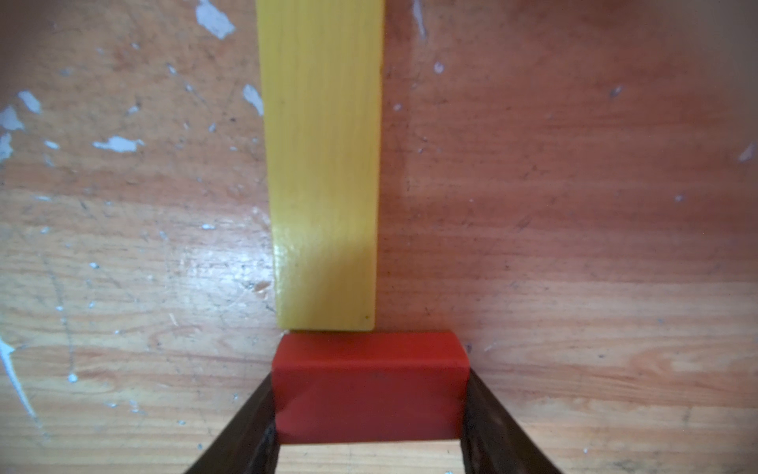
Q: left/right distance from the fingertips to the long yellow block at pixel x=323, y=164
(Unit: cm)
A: 1.3 cm to the left
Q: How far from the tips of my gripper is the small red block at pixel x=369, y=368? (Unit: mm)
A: Approx. 22 mm
